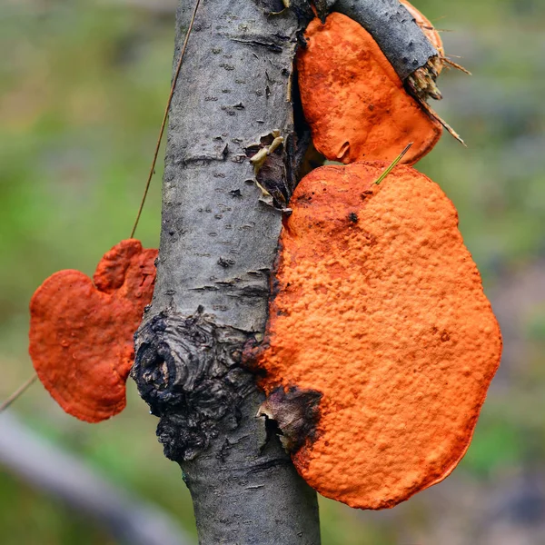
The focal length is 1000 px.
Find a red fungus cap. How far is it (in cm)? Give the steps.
Location: (377, 333)
Edges: (369, 164), (388, 505)
Span in the image = sqrt((388 - 369)^2 + (505 - 164)^2) = 342 px
True span: about 8.1 cm
Distance = focal length * true span / span in the image = 1000 * 8.1 / 342 = 23.7 cm
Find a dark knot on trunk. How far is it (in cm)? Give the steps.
Location: (191, 380)
Edges: (182, 314), (198, 452)
Span in the image = sqrt((198 - 182)^2 + (452 - 314)^2) = 139 px
True span: about 3.2 cm
Distance = focal length * true span / span in the image = 1000 * 3.2 / 139 = 23.0 cm
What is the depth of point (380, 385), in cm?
23.5
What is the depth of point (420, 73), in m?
0.254
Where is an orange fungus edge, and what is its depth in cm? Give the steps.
Location: (91, 330)
Edges: (64, 410), (122, 241)
Span in the image = sqrt((122 - 64)^2 + (410 - 241)^2) = 179 px
True span: about 4.7 cm
Distance = focal length * true span / span in the image = 1000 * 4.7 / 179 = 26.3 cm
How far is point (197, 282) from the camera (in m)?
0.235
